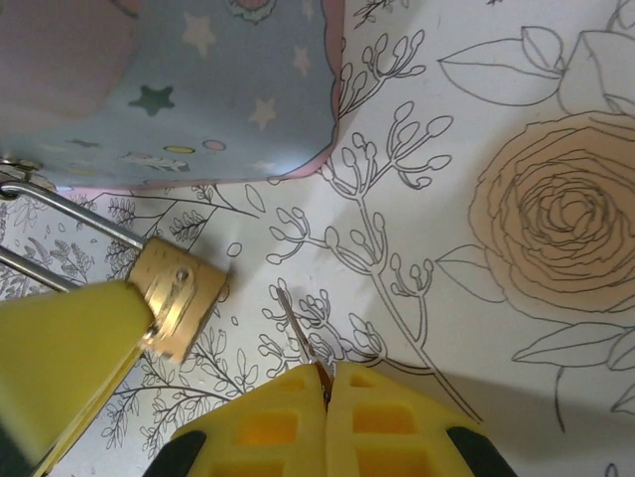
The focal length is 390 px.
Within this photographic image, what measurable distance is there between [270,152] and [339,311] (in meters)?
0.043

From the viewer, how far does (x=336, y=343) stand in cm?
10.0

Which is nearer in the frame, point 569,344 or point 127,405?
point 569,344

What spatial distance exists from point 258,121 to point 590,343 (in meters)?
0.077

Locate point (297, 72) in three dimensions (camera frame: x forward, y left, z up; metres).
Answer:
(0.083, 0.005, 0.036)

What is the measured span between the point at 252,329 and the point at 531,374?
2.87 inches

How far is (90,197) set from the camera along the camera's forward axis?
168mm

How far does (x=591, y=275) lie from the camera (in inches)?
2.83

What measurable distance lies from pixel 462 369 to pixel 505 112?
5.5 cm

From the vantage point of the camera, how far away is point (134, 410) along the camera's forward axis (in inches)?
5.61

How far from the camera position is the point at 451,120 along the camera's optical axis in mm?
87

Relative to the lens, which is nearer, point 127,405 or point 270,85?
point 270,85

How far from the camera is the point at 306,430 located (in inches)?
2.48

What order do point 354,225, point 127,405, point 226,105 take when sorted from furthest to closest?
point 127,405 > point 354,225 > point 226,105

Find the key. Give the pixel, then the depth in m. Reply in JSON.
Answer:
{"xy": [298, 333], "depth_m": 0.104}

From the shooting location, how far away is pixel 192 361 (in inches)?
5.02

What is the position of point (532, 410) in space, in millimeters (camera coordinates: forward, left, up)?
(76, -42, -34)

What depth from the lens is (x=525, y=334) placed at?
0.253 feet
